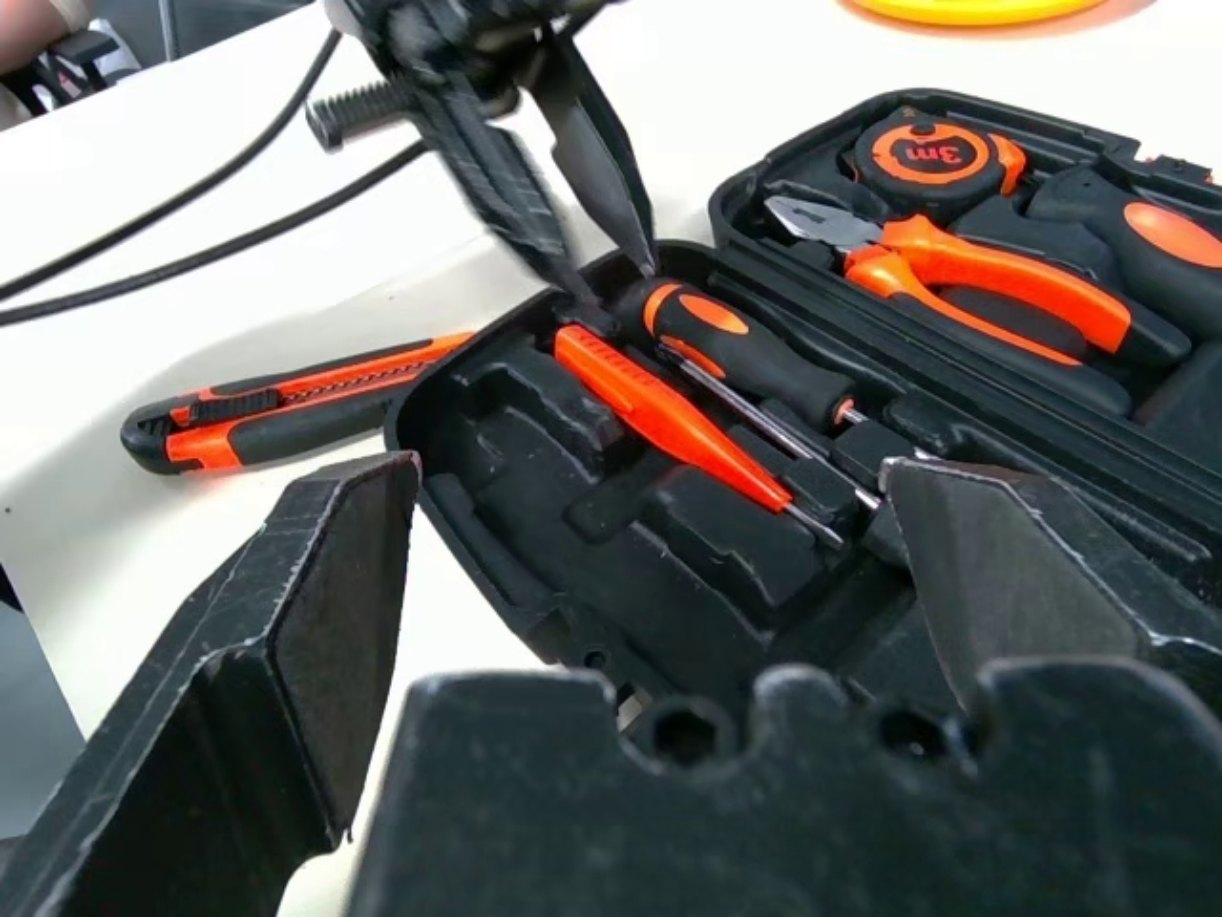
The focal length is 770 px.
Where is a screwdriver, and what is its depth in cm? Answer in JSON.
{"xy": [634, 392], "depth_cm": 23.9}
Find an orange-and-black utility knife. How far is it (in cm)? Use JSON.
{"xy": [270, 419], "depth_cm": 27.1}
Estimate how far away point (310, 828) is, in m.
0.065
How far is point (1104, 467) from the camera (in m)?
0.191
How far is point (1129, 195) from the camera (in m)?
0.260
